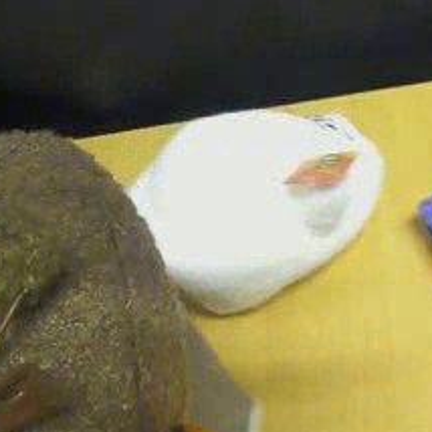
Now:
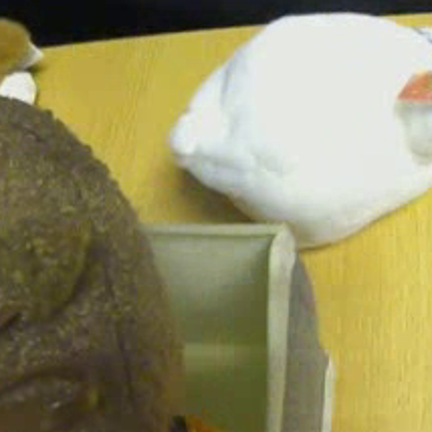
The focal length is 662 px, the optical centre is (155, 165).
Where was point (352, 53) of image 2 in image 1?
[250, 147]
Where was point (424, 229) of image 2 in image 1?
[332, 290]
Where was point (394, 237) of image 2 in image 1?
[304, 299]
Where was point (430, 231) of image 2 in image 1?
[338, 291]
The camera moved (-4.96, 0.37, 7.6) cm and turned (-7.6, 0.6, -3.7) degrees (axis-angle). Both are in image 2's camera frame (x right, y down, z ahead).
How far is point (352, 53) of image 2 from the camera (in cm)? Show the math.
In image 1: (250, 147)
Lens distortion: too large to triangulate
Depth by eye ≈ 34.4 cm
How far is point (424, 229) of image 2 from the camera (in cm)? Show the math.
In image 1: (332, 290)
Lens distortion: too large to triangulate
Depth by eye ≈ 40.2 cm
